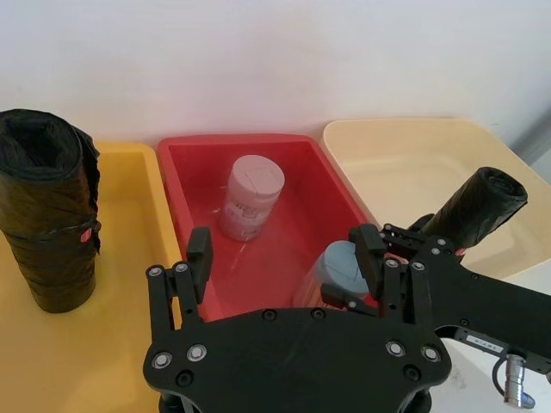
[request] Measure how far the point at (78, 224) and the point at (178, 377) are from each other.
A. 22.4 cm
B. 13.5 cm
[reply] B. 13.5 cm
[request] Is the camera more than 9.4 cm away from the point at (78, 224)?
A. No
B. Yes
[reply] B. Yes
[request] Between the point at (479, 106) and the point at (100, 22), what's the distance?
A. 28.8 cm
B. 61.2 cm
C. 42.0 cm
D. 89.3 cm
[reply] B. 61.2 cm
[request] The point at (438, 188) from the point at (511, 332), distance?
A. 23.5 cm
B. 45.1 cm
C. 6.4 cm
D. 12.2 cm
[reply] B. 45.1 cm
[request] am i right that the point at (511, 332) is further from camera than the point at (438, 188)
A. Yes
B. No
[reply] B. No
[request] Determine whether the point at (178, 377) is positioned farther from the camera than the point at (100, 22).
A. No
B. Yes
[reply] A. No
